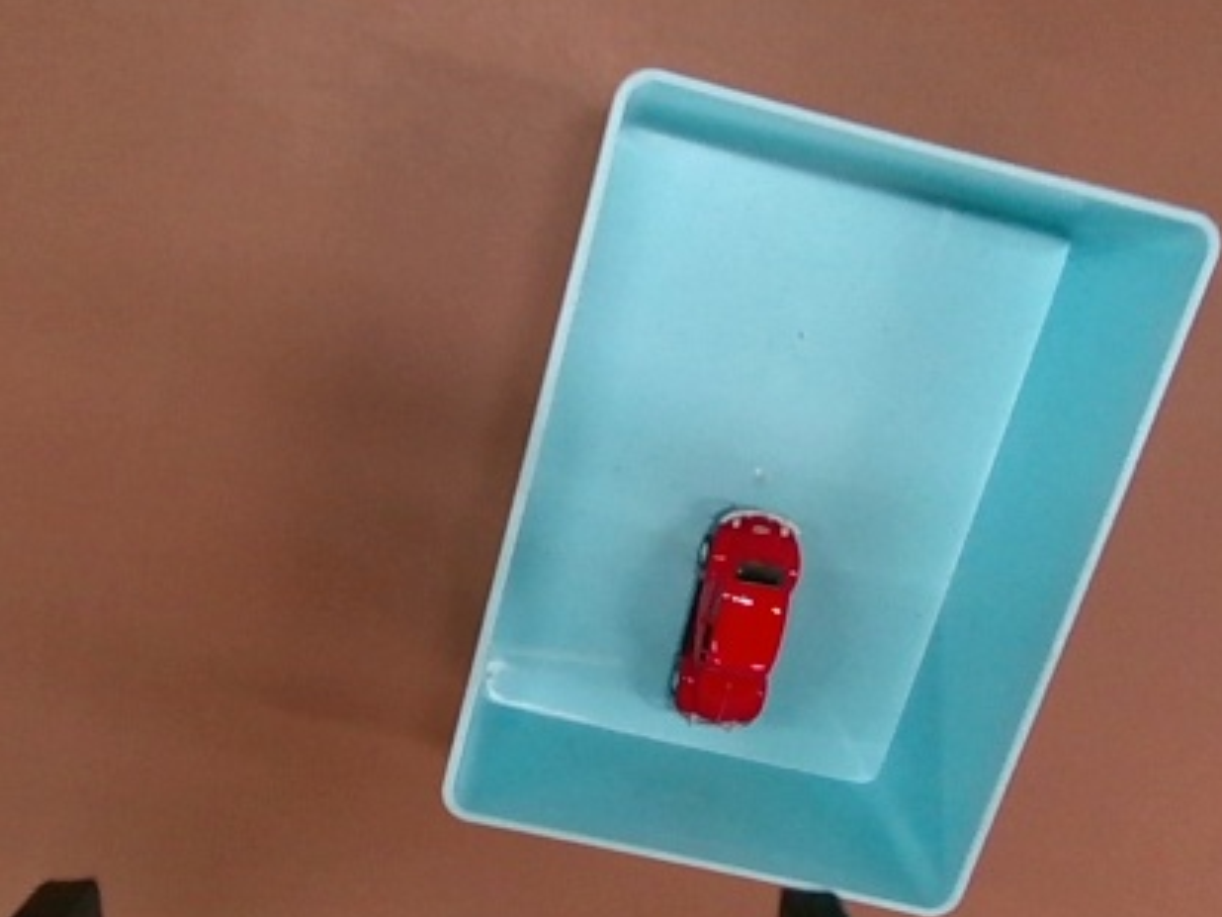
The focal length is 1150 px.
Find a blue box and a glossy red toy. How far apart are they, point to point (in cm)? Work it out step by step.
Blue box: pixel (897, 345), depth ≈ 54.3 cm
Glossy red toy: pixel (751, 556), depth ≈ 53.9 cm
Gap across the image ≈ 12.2 cm
Depth gap = 54.3 - 53.9 = 0.4 cm
Total distance = sqrt(gap across the image^2 + depth gap^2) = sqrt(12.2^2 + 0.4^2) = 12.2 cm
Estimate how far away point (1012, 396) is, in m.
0.550
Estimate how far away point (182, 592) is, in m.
0.574
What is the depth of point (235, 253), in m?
0.529
